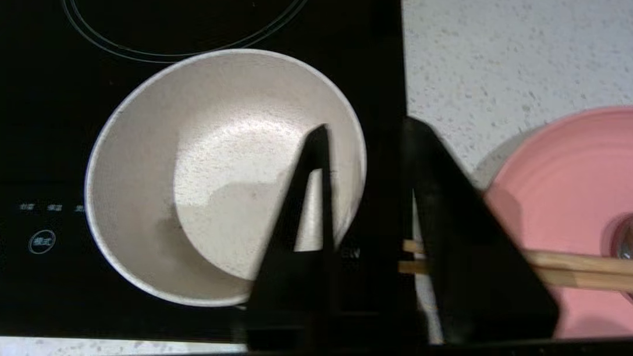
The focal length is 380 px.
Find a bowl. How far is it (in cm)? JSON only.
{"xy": [225, 175], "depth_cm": 20.9}
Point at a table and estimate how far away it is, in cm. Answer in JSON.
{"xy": [551, 24], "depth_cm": 26.8}
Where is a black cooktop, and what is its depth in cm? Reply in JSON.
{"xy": [57, 112], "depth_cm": 23.5}
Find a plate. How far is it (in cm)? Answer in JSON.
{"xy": [597, 199], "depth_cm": 20.3}
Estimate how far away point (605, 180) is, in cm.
20.7
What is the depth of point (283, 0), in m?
0.274
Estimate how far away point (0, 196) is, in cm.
21.0
